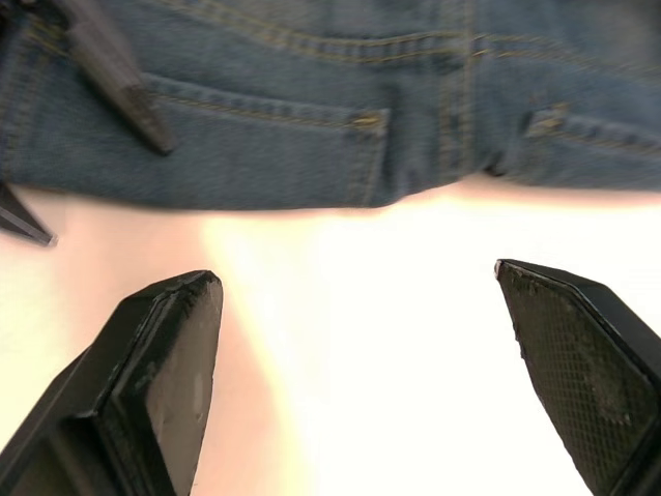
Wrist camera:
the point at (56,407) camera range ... 5.5 centimeters
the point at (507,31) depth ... 19.0 centimeters
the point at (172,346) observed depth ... 6.5 centimeters
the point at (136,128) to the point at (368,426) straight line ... 15.1 centimeters
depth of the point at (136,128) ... 15.1 centimeters
